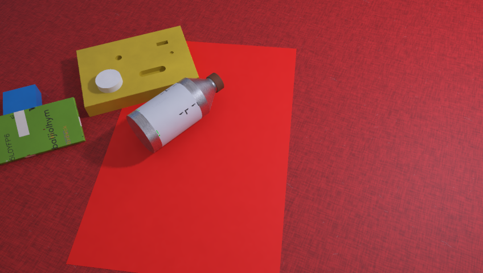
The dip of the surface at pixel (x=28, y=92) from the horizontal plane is 0°.
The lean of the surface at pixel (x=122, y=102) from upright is 0°.
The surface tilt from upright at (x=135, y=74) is 89°.
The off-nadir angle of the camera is 34°.
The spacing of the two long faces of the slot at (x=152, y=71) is 1.4 cm.
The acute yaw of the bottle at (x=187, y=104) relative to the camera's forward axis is 50°.
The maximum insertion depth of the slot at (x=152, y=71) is 0.9 cm.
